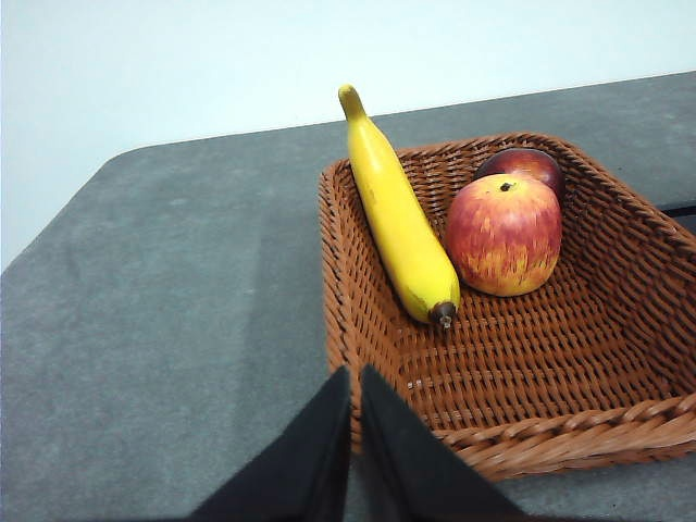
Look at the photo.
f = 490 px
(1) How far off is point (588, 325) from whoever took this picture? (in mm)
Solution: 288mm.
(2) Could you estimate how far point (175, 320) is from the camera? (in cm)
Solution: 35.0cm.
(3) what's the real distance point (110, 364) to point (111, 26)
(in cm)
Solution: 49.9cm.
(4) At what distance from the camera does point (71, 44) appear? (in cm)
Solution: 63.0cm.
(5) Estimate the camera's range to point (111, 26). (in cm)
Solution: 62.5cm.
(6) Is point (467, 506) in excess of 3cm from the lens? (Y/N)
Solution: Y.
